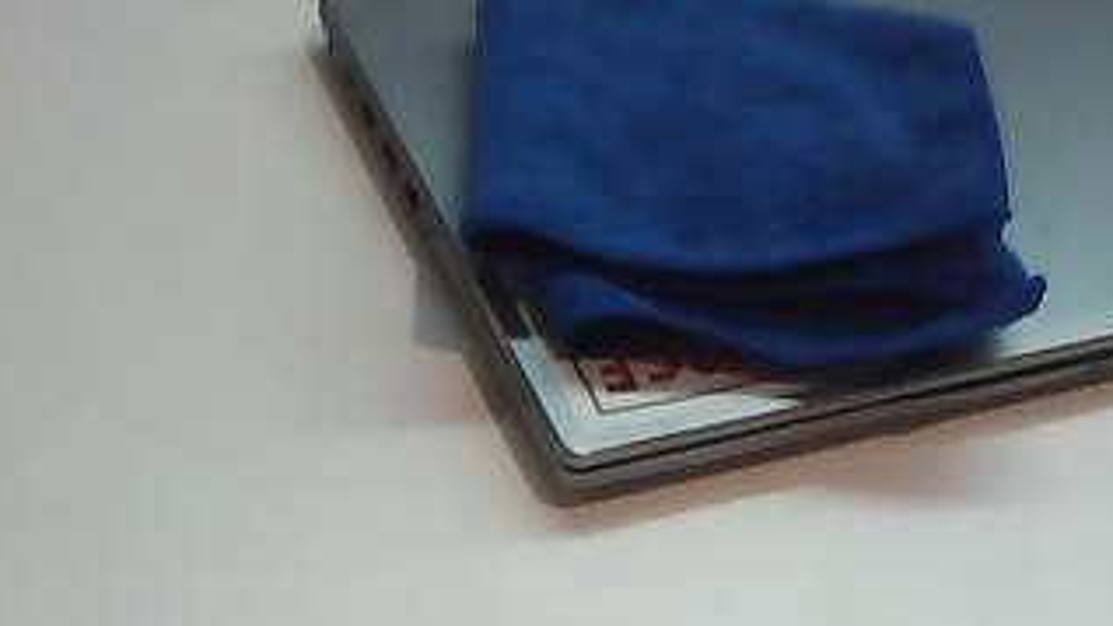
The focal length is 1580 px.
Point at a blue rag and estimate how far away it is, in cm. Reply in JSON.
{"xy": [757, 173], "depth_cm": 43.4}
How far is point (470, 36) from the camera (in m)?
0.51
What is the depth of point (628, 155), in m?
0.44
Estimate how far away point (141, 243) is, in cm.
45.3
